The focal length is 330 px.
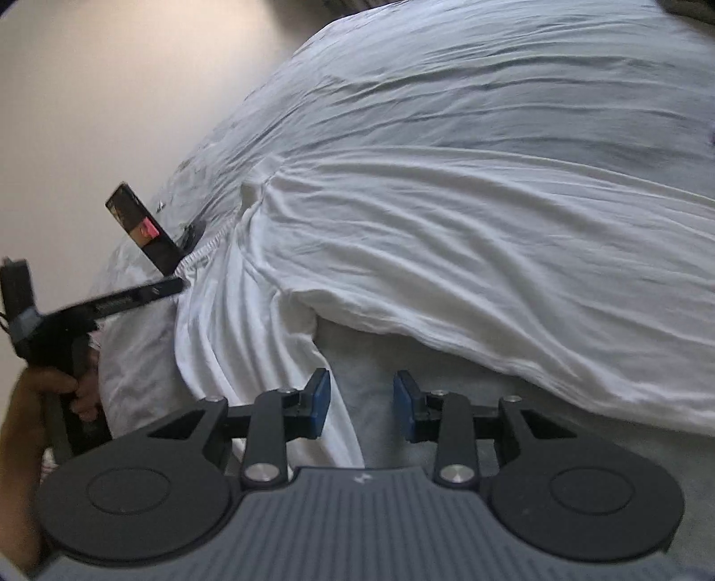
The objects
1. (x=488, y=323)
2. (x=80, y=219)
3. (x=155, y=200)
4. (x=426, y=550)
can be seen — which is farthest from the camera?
(x=80, y=219)

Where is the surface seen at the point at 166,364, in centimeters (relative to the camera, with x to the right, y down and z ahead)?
(-20.5, 7.3, 30.6)

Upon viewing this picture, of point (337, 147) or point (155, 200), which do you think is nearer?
point (337, 147)

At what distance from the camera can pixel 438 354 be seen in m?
0.168

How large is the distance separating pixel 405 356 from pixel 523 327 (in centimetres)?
6.5

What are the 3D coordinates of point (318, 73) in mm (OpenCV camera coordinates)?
(-107, -573, 714)

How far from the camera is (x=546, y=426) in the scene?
0.233 ft

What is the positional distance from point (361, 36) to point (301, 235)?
2.959 ft

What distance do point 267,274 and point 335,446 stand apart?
6.35 inches

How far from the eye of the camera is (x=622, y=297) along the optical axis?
0.411 ft

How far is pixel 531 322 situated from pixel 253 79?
7.180 ft

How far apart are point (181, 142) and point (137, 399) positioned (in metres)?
1.673

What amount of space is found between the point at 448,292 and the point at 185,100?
76.10 inches

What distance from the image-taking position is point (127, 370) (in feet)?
1.175

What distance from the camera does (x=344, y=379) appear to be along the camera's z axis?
0.604 feet

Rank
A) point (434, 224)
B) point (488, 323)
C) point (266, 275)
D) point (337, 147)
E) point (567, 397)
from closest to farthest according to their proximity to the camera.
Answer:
point (567, 397) → point (488, 323) → point (434, 224) → point (266, 275) → point (337, 147)

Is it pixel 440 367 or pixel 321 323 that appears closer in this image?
pixel 440 367

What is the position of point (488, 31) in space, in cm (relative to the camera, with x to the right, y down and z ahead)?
(21.2, -43.6, 38.6)

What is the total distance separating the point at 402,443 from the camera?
15.1 centimetres

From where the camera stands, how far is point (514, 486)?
50 mm

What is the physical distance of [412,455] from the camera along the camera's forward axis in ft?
0.476

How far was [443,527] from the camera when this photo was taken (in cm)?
4.3

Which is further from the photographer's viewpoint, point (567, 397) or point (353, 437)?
point (353, 437)
